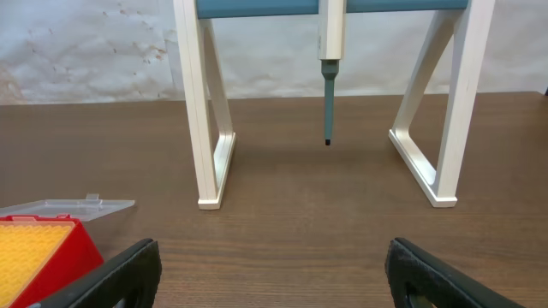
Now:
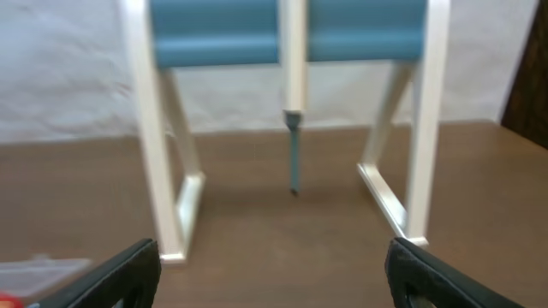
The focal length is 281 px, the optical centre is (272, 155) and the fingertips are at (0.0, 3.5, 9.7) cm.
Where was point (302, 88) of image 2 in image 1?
[342, 34]
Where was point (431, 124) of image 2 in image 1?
[472, 79]
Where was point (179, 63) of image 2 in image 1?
[218, 14]
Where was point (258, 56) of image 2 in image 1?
[298, 6]
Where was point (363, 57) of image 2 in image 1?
[405, 8]
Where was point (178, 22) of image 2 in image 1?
out of view
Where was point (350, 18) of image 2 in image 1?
out of view
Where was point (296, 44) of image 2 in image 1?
out of view
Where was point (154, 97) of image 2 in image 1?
[197, 45]
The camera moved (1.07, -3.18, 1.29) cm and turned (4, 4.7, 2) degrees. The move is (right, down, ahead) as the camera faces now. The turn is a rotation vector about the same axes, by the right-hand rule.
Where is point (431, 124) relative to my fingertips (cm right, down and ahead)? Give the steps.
Same point in image 1: (472, 79)
Lens distortion: small
With the camera's turn undone = (472, 79) rotated by (-4, -4.7, -2) degrees = (434, 97)
Shift in y = 97 − 124 = -27 px
Pixels from centre = 97 − 155 = -58 px
Depth = (focal length × move down − pixels from centre × move ahead) ÷ shift = (281 × (-3.18) − (-58) × 1.29) ÷ (-27) = (-893.58 − (-74.82)) ÷ (-27) = -818.76 ÷ (-27) = 30.3 cm
Right of the camera ≈ 17.3 cm
Down from the camera ≈ -3.4 cm
From the fingertips = (right, down, depth) − fingertips = (17.3, -3.4, 30.3) − (0.0, 3.5, 9.7) = (17.3, -6.9, 20.6) cm
Between the fingers? no
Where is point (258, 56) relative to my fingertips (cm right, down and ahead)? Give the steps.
Same point in image 1: (298, 6)
Lens distortion: small
With the camera's turn undone = (298, 6) rotated by (-4, -4.7, -2) degrees = (270, 30)
Shift in y = 30 − 56 = -26 px
Pixels from centre = 30 − 155 = -125 px
Depth = (focal length × move down − pixels from centre × move ahead) ÷ shift = (281 × (-3.18) − (-125) × 1.29) ÷ (-26) = (-893.58 − (-161.25)) ÷ (-26) = -732.33 ÷ (-26) = 28.2 cm
Right of the camera = (x − centre x) × depth ÷ focal length = (258 − 272) × 28.2 ÷ 281 = -1.4 cm
Down from the camera = (y − centre y) × depth ÷ focal length = (56 − 155) × 28.2 ÷ 281 = -9.9 cm
From the fingertips = (right, down, depth) − fingertips = (-1.4, -9.9, 28.2) − (0.0, 3.5, 9.7) = (-1.4, -13.4, 18.5) cm
Between the fingers? no
